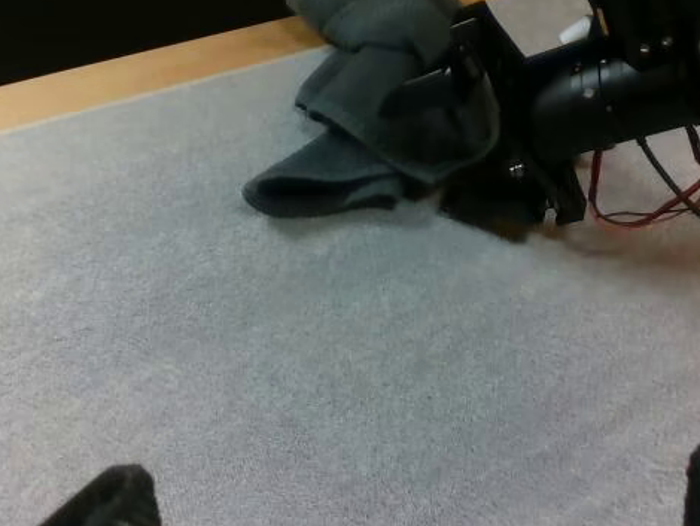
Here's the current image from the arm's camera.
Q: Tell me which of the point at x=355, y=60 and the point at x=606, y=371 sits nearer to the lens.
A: The point at x=606, y=371.
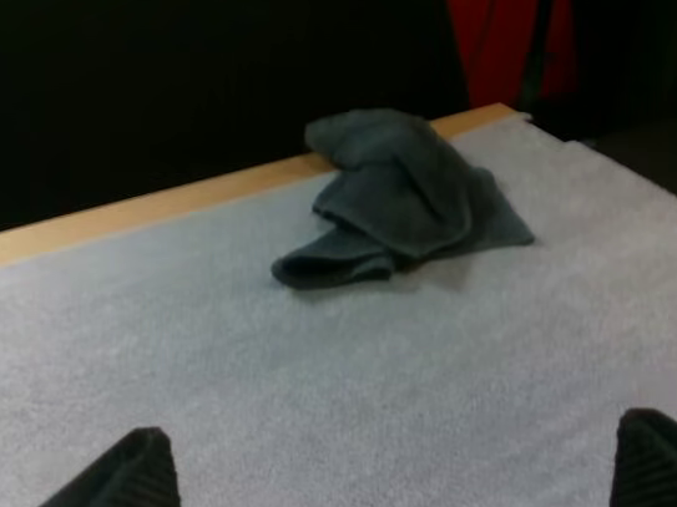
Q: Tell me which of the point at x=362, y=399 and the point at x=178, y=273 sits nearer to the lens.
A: The point at x=362, y=399.
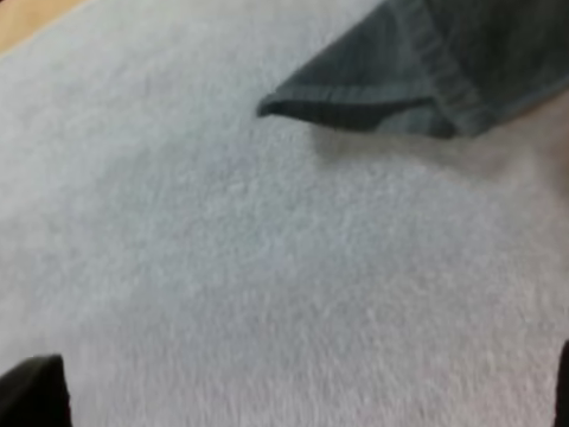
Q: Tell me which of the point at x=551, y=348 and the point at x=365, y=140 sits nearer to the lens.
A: The point at x=551, y=348.
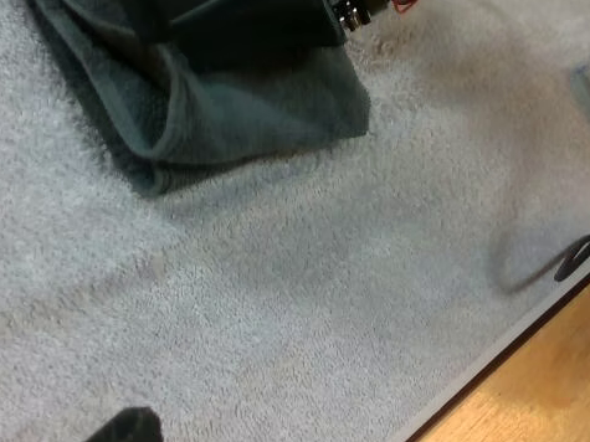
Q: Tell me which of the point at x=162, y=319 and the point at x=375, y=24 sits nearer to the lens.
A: The point at x=162, y=319.
